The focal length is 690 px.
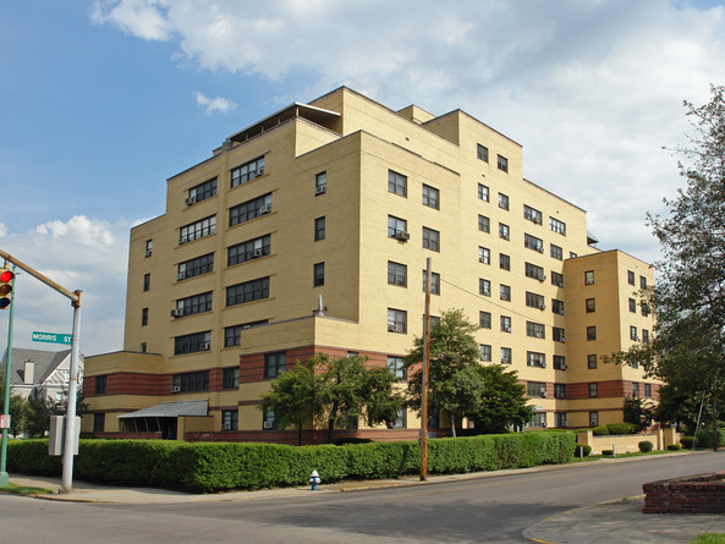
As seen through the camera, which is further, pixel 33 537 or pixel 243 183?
pixel 243 183

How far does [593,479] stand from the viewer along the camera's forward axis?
95.8 ft

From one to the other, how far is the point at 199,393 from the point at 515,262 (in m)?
27.5

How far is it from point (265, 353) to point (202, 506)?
19.2m

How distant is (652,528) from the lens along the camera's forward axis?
14268mm

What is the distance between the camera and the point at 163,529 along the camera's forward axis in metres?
14.7

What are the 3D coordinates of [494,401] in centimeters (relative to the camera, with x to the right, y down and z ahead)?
(764, 750, 3982)

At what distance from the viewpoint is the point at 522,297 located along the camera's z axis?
5779 centimetres

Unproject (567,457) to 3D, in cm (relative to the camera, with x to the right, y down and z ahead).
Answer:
(1266, 1145, 4236)

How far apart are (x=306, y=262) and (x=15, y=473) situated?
63.3 feet

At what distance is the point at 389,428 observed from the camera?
37.9 metres

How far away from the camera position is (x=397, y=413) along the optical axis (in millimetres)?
37043

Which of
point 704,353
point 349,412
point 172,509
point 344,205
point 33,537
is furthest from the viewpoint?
point 344,205

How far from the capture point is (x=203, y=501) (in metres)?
22.6

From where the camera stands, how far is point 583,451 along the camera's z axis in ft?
159

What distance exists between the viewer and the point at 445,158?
2056 inches

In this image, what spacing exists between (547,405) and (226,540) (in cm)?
4937

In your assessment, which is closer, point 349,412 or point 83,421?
point 349,412

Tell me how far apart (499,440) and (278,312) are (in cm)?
1625

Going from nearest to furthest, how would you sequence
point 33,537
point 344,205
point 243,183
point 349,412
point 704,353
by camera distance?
point 33,537 < point 704,353 < point 349,412 < point 344,205 < point 243,183

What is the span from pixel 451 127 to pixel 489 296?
13643 mm

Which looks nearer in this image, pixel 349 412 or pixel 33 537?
pixel 33 537

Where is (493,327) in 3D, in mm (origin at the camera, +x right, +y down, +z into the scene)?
(10058, 4226, 52888)
